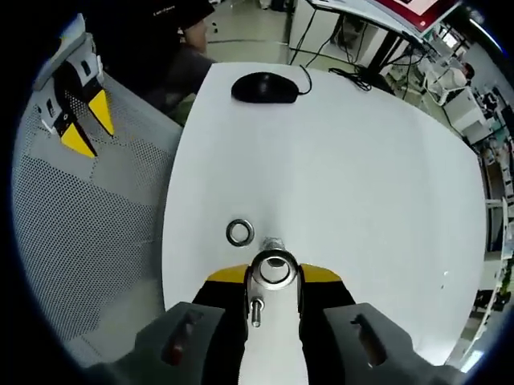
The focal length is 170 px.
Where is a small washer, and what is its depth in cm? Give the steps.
Location: (243, 222)
Endpoints: (226, 233), (254, 233)
Size in pixels = 254 − 226 = 28 px
Physical size ≈ 3.6 cm
Distance from the camera = focal length × physical size ÷ size in pixels = 170 × 3.6 ÷ 28 = 21.9 cm
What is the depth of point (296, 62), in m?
1.19
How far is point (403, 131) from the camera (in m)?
0.26
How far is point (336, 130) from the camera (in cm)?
24.8
